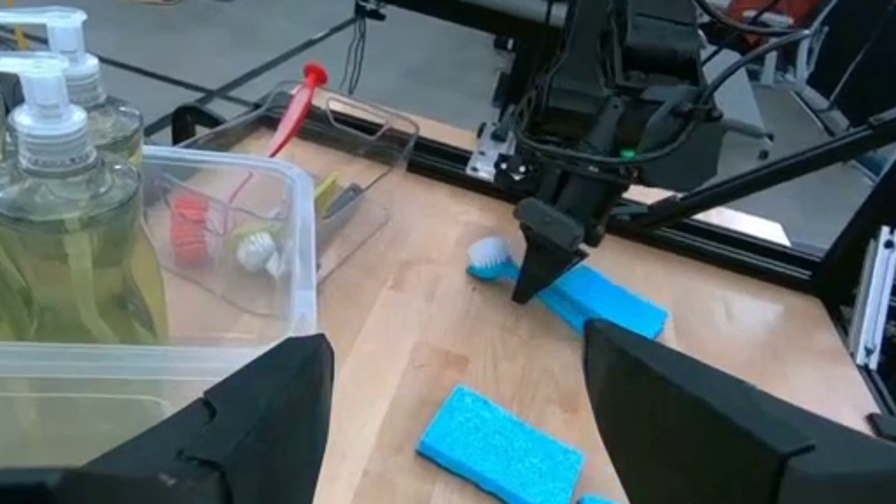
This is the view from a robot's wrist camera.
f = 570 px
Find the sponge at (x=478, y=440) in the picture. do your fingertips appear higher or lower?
In the picture, the fingertips appear higher than the sponge at (x=478, y=440).
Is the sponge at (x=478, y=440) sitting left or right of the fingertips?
I'm going with right.
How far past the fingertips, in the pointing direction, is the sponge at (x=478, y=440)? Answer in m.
0.225 m forward.
